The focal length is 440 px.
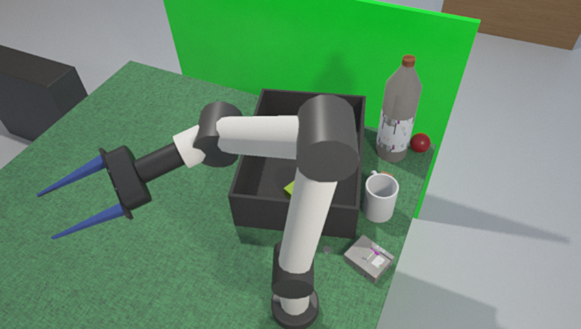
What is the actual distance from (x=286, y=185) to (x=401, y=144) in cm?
32.7

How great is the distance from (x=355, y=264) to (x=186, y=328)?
0.39 metres

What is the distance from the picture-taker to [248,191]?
1160mm

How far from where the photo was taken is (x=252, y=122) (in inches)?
25.23

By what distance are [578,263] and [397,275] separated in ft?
2.43

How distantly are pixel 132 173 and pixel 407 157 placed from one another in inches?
30.97

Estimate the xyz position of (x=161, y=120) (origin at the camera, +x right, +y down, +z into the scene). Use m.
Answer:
(-0.404, -0.136, 1.365)

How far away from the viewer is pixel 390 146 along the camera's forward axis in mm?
1176

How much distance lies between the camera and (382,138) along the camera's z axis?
117.5 cm

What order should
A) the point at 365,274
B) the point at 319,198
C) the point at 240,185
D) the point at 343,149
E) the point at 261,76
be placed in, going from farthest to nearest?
the point at 261,76 > the point at 240,185 > the point at 365,274 > the point at 319,198 > the point at 343,149

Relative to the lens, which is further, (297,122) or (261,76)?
(261,76)

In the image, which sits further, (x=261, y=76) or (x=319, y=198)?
(x=261, y=76)

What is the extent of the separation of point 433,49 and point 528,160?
1141mm

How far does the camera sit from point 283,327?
2.983 ft

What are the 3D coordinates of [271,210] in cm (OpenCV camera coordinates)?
(-4.4, 10.6, 101.7)

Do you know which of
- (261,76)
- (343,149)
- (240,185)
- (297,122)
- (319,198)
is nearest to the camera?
(343,149)

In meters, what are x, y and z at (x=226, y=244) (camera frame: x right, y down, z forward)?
(-0.155, 0.193, 1.056)

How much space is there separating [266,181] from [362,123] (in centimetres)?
29.8

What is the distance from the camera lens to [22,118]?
2188 mm

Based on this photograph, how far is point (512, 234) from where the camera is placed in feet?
6.13

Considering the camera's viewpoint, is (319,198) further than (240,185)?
No

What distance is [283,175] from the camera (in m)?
1.19

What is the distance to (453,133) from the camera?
2.29 m
